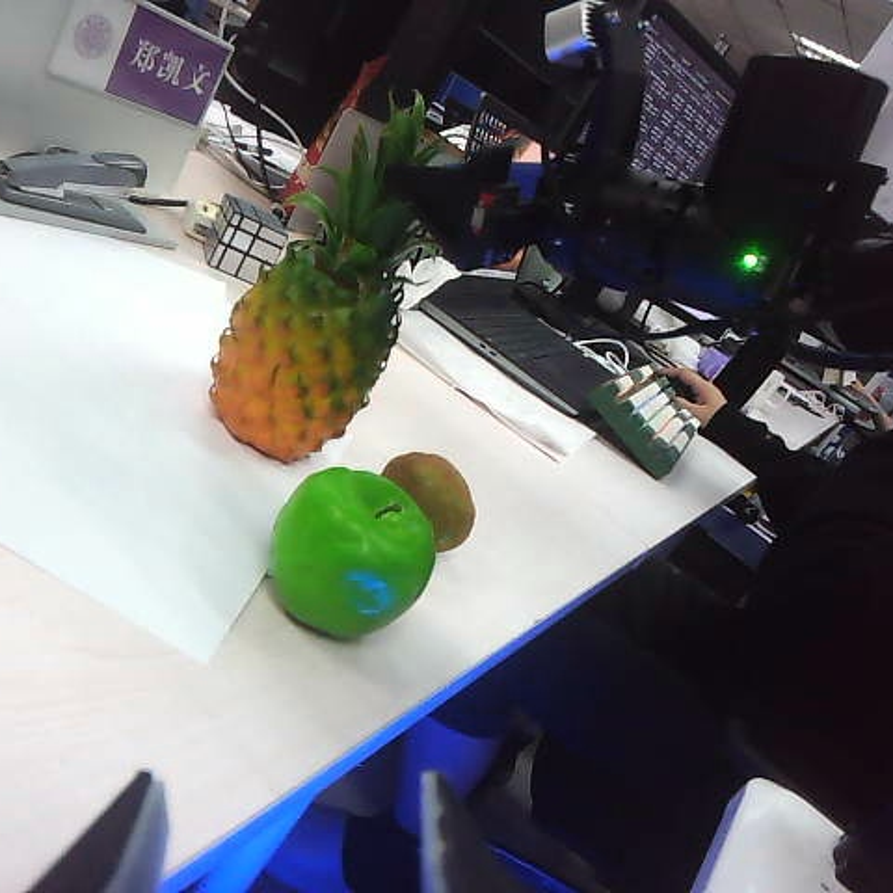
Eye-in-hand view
The distance separating the apple seen at (354, 540) from the fingertips is 11.3 inches.
The axial distance from the jaws to the pineapple is 15.8 inches.
